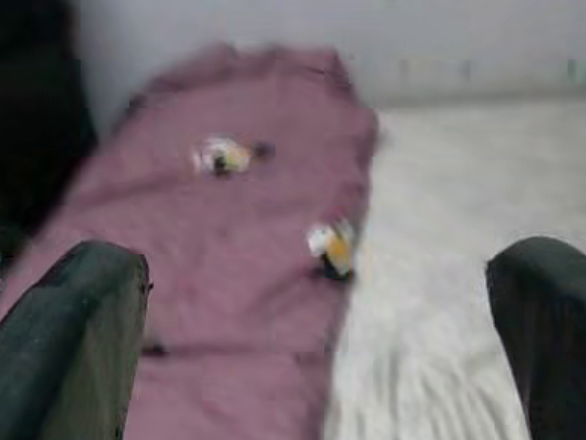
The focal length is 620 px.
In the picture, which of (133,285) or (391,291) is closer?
(133,285)

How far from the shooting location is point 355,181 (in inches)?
35.99

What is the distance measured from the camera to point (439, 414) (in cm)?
55.9

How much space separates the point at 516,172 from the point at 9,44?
0.802 meters

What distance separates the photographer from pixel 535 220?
816mm

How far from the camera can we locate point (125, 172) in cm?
98.1

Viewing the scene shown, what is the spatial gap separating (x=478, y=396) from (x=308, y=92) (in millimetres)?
661

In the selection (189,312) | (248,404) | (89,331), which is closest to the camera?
(89,331)

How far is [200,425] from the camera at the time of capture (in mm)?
536

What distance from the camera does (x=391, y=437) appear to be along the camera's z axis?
1.783 feet

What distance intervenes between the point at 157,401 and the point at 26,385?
1.781 ft

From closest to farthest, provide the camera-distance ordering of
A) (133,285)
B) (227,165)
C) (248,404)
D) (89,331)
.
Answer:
(89,331), (133,285), (248,404), (227,165)

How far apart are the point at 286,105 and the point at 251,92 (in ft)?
0.271

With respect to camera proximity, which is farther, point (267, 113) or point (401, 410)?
point (267, 113)

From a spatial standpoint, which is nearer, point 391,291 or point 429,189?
point 391,291

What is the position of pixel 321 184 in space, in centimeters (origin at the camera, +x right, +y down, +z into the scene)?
(4.1, -5.0, 89.7)

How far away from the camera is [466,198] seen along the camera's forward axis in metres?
0.881

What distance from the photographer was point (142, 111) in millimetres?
1136

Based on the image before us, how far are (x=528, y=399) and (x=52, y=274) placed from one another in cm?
7.1

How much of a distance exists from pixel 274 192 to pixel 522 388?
80.5cm

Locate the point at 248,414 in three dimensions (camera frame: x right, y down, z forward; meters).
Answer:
(-0.039, 0.170, 0.540)

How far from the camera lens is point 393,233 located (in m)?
0.827

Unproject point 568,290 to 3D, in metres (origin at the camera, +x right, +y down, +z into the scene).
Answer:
(0.035, 0.009, 0.081)
